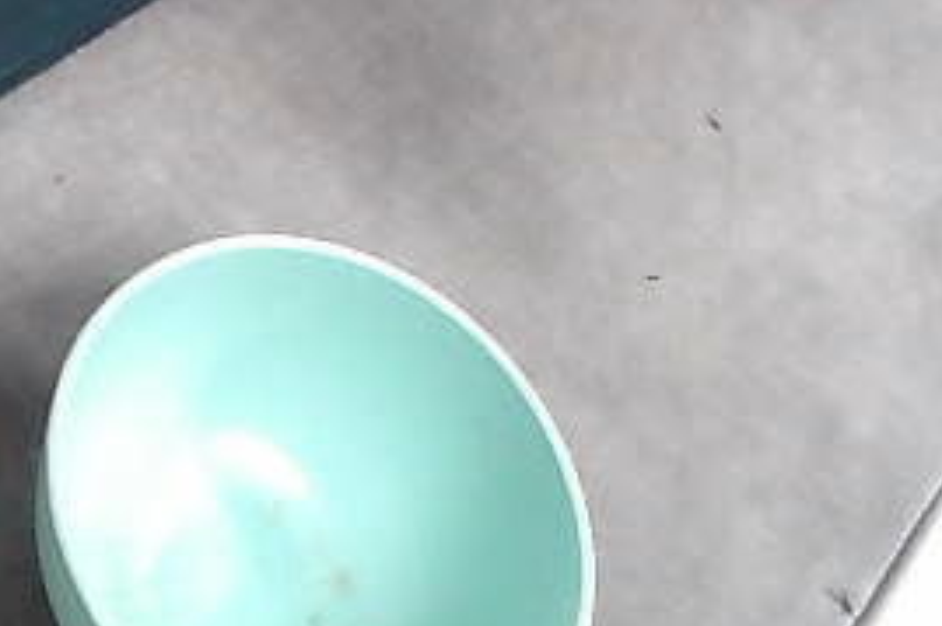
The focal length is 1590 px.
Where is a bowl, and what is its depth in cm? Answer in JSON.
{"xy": [316, 522], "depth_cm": 37.3}
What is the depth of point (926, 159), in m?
0.556
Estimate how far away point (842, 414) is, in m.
0.480
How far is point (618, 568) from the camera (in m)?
0.417
